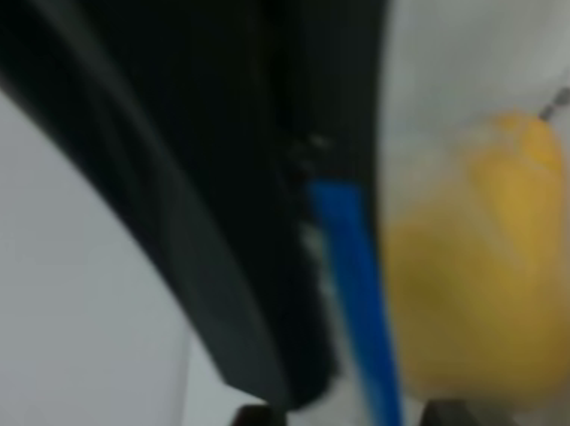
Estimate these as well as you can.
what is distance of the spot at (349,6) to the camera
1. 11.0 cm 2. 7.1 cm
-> 1.
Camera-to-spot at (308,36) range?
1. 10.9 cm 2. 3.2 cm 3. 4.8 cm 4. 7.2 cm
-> 1.
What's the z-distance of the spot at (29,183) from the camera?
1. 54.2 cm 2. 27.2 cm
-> 1.
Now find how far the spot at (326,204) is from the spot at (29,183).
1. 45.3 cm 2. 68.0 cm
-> 1.
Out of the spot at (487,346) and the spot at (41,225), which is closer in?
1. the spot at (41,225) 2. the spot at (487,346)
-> 2.
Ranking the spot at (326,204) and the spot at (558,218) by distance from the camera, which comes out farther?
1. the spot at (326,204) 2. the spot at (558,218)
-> 2.
